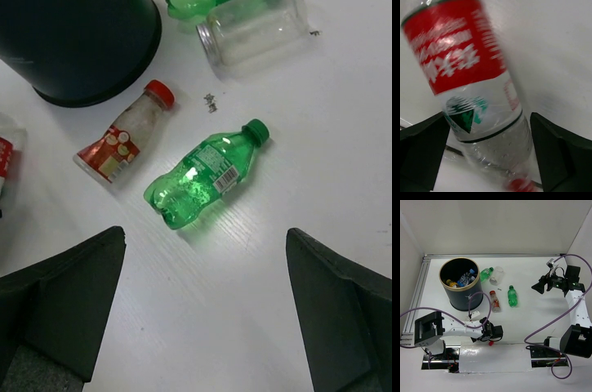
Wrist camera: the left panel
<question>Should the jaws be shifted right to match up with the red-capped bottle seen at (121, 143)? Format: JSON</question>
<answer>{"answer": false}</answer>
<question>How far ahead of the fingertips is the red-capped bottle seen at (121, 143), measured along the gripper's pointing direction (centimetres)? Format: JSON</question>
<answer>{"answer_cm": 21.1}</answer>
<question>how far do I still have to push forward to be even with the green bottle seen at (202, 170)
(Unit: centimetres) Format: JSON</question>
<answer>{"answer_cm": 15.6}</answer>
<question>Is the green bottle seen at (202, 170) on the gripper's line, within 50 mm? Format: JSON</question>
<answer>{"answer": false}</answer>
